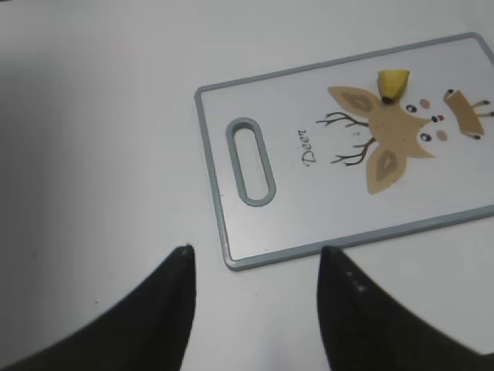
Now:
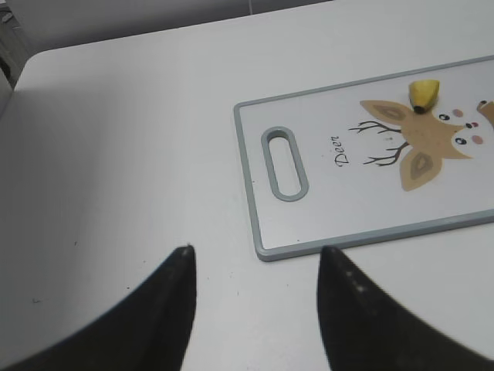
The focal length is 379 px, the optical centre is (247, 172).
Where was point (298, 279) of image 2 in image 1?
[266, 290]
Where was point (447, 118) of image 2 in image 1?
[414, 110]
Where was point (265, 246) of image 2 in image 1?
[233, 257]
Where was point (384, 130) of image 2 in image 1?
[351, 123]
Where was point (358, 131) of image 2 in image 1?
[325, 124]
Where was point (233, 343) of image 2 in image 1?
[204, 359]
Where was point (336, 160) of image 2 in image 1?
[304, 158]
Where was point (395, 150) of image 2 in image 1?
[362, 147]
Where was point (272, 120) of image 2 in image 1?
[237, 110]
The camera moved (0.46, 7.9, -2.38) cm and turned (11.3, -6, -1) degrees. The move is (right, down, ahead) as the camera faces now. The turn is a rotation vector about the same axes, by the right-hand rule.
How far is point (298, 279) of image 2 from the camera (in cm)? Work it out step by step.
Match in image 1: (266, 290)
Lens distortion: small
With the camera's turn undone = (266, 290) rotated by (-11.3, 6, 1) degrees = (307, 381)
Shift in y = 381 − 279 = 102 px
Pixels from centre = 381 − 172 = 209 px
Depth = (focal length × move down − pixels from centre × move ahead) ÷ shift = (379 × 7.9 − 209 × (-2.38)) ÷ 102 = (2994.1 − (-497.42)) ÷ 102 = 3491.52 ÷ 102 = 34.2 cm
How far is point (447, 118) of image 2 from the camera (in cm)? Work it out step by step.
Match in image 1: (414, 110)
Lens distortion: small
With the camera's turn undone = (414, 110) rotated by (-11.3, 6, 1) degrees = (462, 187)
Shift in y = 187 − 118 = 69 px
Pixels from centre = 187 − 172 = 15 px
Depth = (focal length × move down − pixels from centre × move ahead) ÷ shift = (379 × 7.9 − 15 × (-2.38)) ÷ 69 = (2994.1 − (-35.7)) ÷ 69 = 3029.8 ÷ 69 = 43.9 cm
